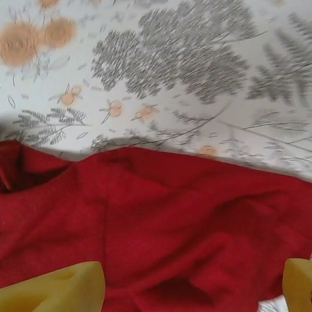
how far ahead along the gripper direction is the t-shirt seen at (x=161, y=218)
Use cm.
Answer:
11.1 cm
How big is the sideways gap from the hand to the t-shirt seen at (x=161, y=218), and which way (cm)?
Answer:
left: 2.4 cm
